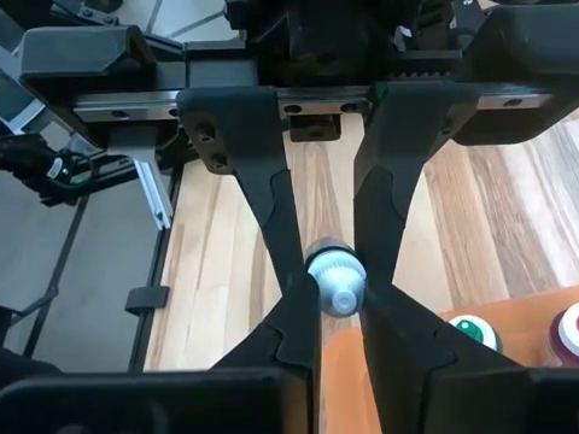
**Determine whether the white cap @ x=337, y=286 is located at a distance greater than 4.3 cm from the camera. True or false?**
true

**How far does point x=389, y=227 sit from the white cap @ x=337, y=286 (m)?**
0.029 m

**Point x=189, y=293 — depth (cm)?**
44.5 cm

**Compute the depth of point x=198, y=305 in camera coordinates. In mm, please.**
432 mm

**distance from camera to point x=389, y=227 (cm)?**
12.0 cm

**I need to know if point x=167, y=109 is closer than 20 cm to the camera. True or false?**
true

